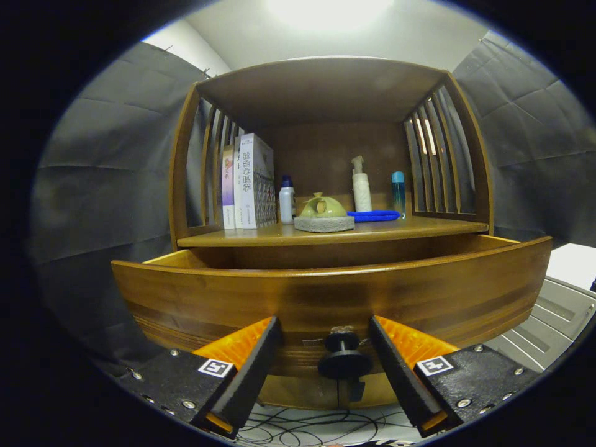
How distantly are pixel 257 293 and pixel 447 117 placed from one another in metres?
0.578

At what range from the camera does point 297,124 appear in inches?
23.70

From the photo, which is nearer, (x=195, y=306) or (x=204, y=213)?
(x=195, y=306)

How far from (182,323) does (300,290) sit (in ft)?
0.452

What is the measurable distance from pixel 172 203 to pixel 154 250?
0.651 metres

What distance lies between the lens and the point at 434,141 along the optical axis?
36.6 cm

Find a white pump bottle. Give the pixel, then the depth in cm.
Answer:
(361, 185), 51.0 cm

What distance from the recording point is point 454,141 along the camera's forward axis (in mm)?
322

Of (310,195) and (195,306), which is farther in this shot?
(310,195)

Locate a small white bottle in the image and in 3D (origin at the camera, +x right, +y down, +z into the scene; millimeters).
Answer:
[287, 199], at (-27, -67, 495)

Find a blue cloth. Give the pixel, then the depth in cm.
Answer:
(374, 215), 43.4 cm

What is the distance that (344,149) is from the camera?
587 millimetres

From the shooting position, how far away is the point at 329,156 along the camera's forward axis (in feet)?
1.956

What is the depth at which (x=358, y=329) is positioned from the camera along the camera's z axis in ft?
0.441

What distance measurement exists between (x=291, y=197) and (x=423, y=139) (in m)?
0.406

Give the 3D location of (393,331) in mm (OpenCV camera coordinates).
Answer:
(59, 80, 103)

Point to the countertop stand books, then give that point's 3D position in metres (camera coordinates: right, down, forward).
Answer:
(247,180), at (-0.113, -0.108, 0.433)

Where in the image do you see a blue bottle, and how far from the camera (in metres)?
[397,191], 0.488 metres

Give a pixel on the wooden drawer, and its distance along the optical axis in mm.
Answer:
(331, 292), 136 mm

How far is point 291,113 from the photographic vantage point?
0.518m

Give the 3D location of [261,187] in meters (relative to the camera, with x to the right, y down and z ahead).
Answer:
(-0.090, -0.099, 0.481)

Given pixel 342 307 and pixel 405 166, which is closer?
pixel 342 307

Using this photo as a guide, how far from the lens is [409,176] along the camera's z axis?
1.831ft
